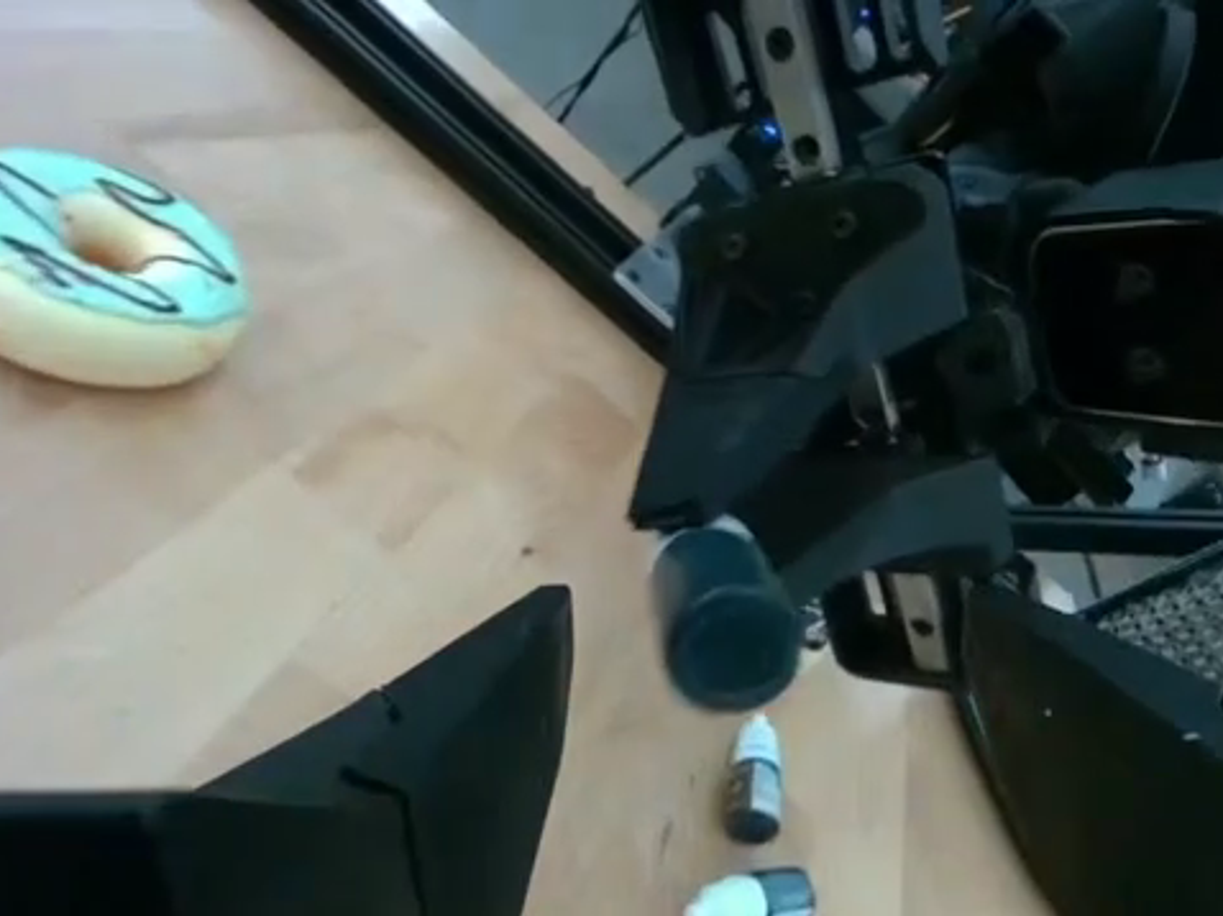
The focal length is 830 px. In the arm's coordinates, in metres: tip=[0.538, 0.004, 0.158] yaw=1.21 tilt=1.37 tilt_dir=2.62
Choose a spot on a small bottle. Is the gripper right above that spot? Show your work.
Small bottle: pixel (753, 794)
Spot straight below the gripper: (766, 613)
Gap right in the picture ≈ 0.119 m
Gap up in the picture ≈ 0.091 m, after correcting for the viewing angle (in raw pixels, the point is below the landing spot)
Picture right, in the arm's axes = (cos(yaw), sin(yaw)) = (cos(1.21), sin(1.21)) = (0.353, 0.936)
Picture up, in the arm's axes = (-sin(yaw), cos(yaw)) = (-0.936, 0.353)
Move = gap right · picture right + gap up · picture up = 0.119 · (0.353, 0.936) + 0.091 · (-0.936, 0.353) = (-0.043, 0.144) m
Goal = tip + move = (0.538, 0.004) + (-0.043, 0.144) = (0.495, 0.148) m
Distance to move = √((-0.043)² + 0.144²) = 0.150 m
Lined up (within 0.02 m)? 0.150 ≥ 0.02, so no
